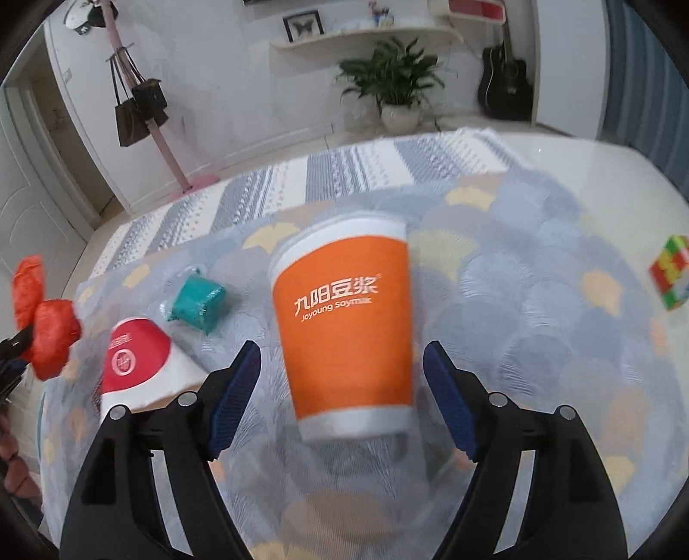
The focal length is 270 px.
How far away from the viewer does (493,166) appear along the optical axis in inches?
10.31

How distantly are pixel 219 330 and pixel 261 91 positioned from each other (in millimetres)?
1440

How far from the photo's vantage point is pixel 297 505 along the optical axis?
0.350 ft

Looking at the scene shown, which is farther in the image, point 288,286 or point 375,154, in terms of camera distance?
point 375,154

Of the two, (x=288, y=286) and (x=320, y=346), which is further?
(x=288, y=286)

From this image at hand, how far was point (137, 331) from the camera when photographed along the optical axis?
0.496 feet

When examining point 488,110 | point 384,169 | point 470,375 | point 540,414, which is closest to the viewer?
point 540,414

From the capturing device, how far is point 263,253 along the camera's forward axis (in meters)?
0.230

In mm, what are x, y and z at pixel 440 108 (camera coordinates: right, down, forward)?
(584, -1046, 1303)

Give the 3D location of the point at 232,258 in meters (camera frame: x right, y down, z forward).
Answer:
(-0.106, -0.020, 0.236)

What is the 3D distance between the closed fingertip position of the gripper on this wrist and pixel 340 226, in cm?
6.5

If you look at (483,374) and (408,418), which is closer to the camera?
(408,418)

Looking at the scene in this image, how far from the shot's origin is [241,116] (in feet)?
3.928

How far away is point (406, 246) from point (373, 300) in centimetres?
4.4

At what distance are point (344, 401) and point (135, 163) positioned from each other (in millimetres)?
1911

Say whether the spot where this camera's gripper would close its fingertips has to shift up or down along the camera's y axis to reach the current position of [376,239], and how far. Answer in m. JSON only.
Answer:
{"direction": "up", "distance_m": 0.057}

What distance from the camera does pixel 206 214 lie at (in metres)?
0.312

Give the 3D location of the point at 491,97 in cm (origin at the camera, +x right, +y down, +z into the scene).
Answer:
(88.7, -110.5, 114.3)

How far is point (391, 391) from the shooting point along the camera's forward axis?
0.106m

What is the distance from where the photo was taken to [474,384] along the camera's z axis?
0.080 meters

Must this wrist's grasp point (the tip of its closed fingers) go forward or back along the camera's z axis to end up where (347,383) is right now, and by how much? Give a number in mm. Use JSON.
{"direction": "back", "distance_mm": 23}

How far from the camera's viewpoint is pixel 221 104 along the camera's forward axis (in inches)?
43.63

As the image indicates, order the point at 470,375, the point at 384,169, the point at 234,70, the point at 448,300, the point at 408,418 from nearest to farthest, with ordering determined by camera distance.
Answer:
1. the point at 470,375
2. the point at 408,418
3. the point at 448,300
4. the point at 384,169
5. the point at 234,70

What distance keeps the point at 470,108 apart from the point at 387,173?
158.9 cm

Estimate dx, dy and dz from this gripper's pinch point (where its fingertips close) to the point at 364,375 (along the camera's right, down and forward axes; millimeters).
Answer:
(7, 4, -22)

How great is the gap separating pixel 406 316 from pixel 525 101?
1.863m

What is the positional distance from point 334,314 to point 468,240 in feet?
0.433
